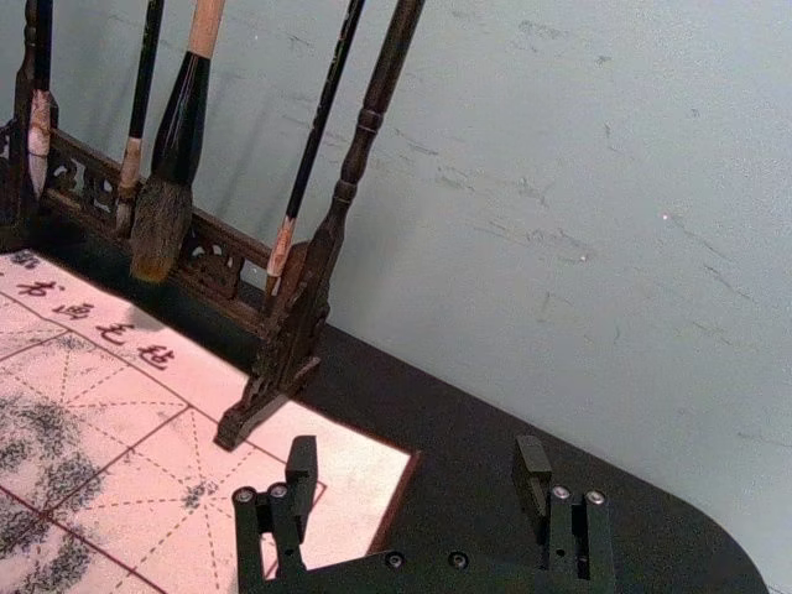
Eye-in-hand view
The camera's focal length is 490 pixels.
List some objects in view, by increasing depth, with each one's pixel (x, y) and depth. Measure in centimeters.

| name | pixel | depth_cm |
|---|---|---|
| white calligraphy felt mat | [114, 478] | 25.0 |
| calligraphy brush | [162, 218] | 29.3 |
| calligraphy brush | [128, 186] | 31.4 |
| calligraphy brush | [38, 137] | 33.1 |
| dark wooden brush stand | [81, 191] | 41.2 |

